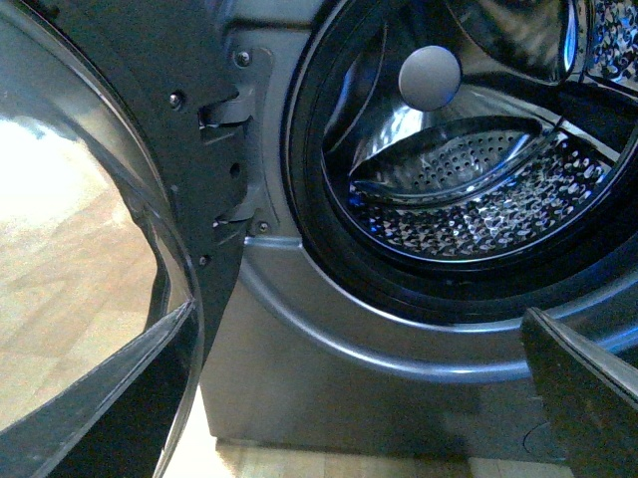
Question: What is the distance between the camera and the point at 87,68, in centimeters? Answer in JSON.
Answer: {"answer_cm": 18.2}

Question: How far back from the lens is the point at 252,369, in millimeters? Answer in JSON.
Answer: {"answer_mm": 495}

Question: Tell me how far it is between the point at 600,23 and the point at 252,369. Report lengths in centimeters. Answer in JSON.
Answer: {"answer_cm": 72.4}

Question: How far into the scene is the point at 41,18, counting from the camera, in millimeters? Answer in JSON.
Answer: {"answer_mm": 166}

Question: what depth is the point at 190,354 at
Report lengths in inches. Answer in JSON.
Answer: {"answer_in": 3.8}

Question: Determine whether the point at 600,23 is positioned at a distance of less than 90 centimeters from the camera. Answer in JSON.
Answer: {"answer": true}

